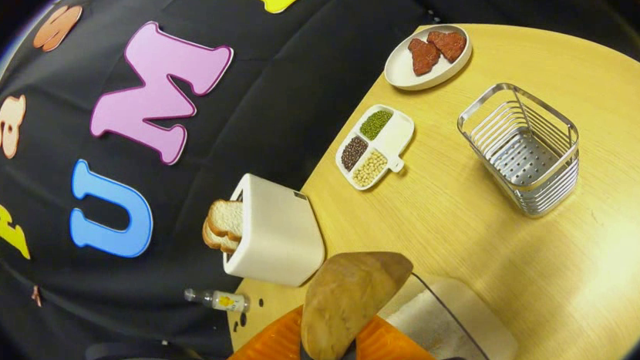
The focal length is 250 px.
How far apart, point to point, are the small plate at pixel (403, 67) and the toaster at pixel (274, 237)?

They're about 18.3 inches apart.

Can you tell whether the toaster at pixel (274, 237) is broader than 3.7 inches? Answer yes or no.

Yes.

